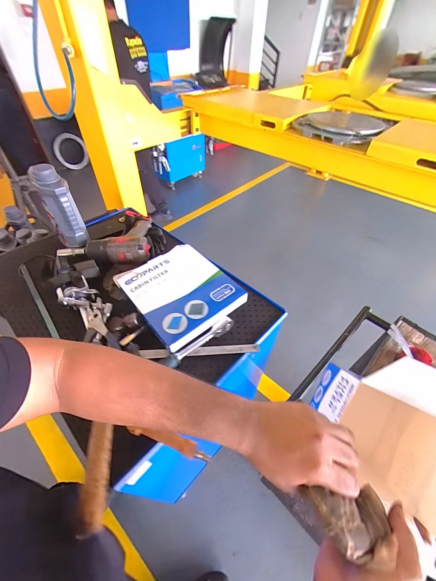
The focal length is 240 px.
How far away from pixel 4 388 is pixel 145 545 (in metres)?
1.228

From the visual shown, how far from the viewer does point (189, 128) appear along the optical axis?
57.90 inches

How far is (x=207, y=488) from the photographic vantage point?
1138mm

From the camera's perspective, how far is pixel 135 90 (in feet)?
3.692

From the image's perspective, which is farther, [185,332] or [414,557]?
[185,332]

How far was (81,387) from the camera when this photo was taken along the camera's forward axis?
0.270 meters

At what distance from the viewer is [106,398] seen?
0.272 metres

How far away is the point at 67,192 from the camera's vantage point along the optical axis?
598mm

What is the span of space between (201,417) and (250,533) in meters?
1.146

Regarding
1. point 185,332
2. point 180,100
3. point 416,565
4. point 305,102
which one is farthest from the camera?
point 305,102

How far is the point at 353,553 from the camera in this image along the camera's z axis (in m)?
0.224

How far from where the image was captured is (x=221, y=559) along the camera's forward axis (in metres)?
0.966

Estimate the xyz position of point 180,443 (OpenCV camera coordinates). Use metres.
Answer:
(-0.058, 0.237, 0.379)

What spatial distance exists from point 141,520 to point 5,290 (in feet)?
3.625

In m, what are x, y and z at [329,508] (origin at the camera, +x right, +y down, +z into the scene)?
(0.110, 0.215, 0.241)

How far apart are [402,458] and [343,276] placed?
201.2 cm

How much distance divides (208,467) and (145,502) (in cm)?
30.6

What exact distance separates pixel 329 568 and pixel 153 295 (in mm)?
472

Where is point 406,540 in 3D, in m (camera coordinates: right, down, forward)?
(0.182, 0.241, 0.236)

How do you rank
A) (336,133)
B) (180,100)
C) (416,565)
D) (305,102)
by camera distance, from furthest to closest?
1. (305,102)
2. (180,100)
3. (336,133)
4. (416,565)

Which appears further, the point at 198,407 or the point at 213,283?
the point at 213,283

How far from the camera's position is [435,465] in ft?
0.982

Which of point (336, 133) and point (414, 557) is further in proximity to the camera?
point (336, 133)
